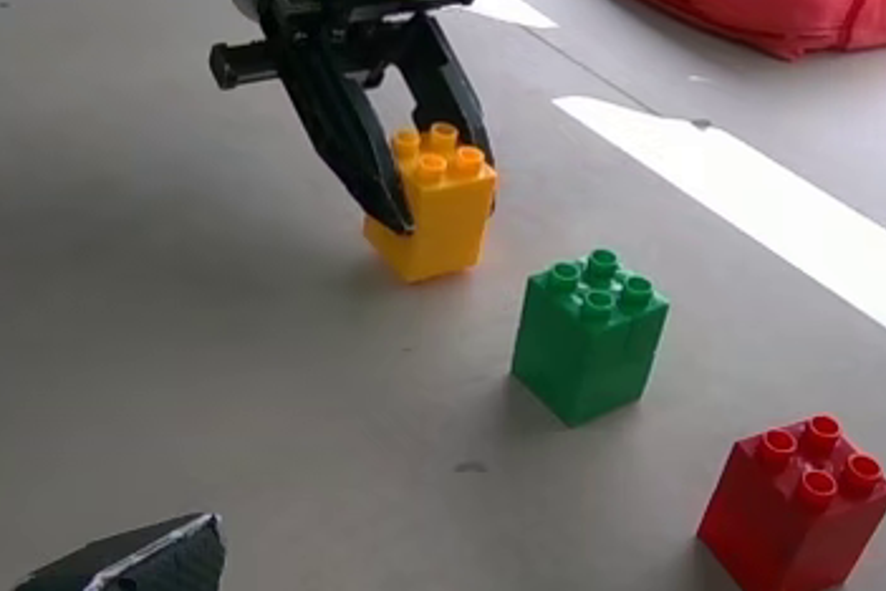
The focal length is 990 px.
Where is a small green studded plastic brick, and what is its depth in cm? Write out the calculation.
Pixel: (591, 316)
Opposite edges: (563, 420), (610, 252)
Apparent span = sqrt((610 - 563)**2 + (420 - 252)**2) = 174 px
Actual span ~ 5.1 cm
Depth = focal length * actual span / apparent span = 990 * 5.1 / 174 = 29.0 cm
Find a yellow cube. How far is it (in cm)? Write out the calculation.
Pixel: (445, 178)
Opposite edges: (413, 280), (449, 128)
Apparent span = sqrt((449 - 413)**2 + (280 - 128)**2) = 156 px
Actual span ~ 5.1 cm
Depth = focal length * actual span / apparent span = 990 * 5.1 / 156 = 32.4 cm
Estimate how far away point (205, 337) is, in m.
0.30
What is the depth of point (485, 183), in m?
0.32
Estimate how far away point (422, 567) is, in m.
0.25
